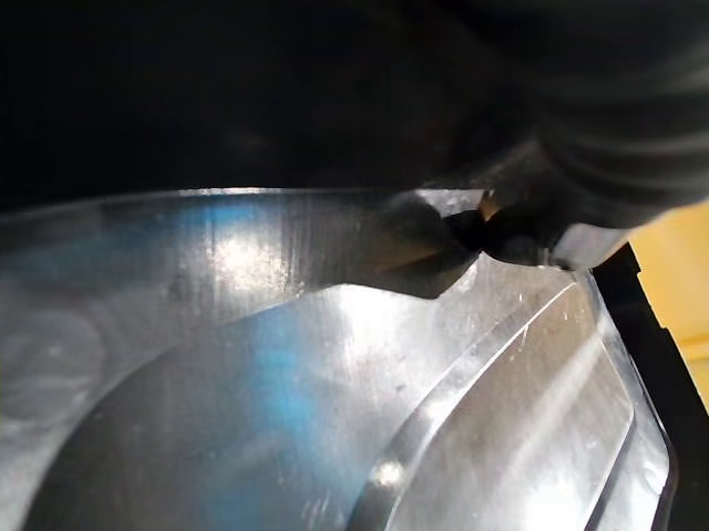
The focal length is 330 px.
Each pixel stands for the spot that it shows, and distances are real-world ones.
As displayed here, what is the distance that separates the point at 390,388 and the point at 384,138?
0.062 meters

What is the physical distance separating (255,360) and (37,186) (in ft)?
0.149

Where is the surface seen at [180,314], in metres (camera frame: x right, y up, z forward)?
(-0.035, -0.007, 0.063)

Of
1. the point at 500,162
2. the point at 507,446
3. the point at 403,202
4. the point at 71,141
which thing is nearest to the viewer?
the point at 71,141

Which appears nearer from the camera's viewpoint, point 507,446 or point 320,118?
point 320,118

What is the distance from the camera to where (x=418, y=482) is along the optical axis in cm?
8.6

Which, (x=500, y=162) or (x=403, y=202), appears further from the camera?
(x=403, y=202)

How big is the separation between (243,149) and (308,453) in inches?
2.48

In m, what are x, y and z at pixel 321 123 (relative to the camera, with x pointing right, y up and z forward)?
(-0.009, 0.029, 0.062)

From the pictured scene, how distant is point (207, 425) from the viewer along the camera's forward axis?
0.062m

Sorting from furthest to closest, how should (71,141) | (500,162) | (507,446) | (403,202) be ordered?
(507,446) → (403,202) → (500,162) → (71,141)

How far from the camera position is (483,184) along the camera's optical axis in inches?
3.24

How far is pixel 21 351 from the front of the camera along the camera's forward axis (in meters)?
0.048

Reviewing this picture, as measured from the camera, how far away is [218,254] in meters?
0.067

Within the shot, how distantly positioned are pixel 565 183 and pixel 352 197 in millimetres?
44

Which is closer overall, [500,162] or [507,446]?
[500,162]

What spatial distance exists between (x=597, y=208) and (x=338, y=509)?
7.9 centimetres

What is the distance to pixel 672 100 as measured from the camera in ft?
0.129

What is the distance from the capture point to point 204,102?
0.053 metres

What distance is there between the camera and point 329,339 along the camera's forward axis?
0.267ft

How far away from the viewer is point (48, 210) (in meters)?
0.052

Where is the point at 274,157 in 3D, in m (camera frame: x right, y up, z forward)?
(-0.019, 0.024, 0.066)
